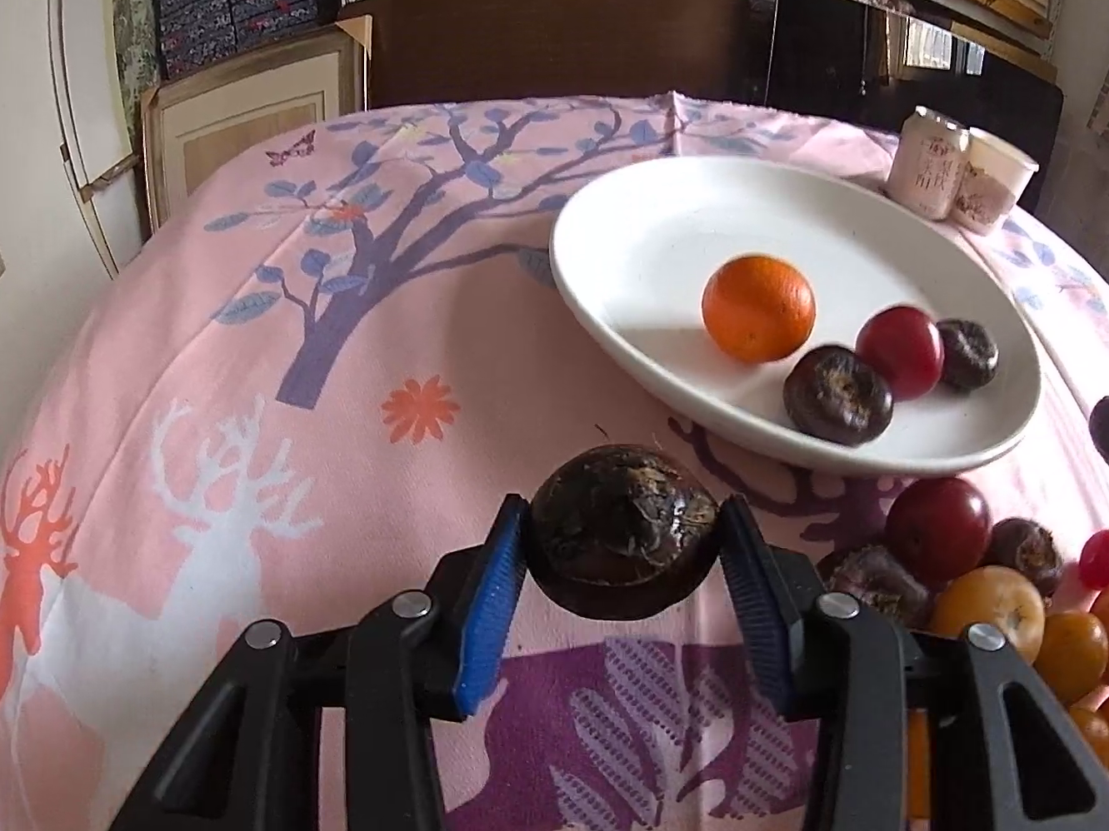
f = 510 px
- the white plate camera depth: 264mm
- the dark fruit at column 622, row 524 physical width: 38mm
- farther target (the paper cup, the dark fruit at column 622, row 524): the paper cup
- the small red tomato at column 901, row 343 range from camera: 181mm
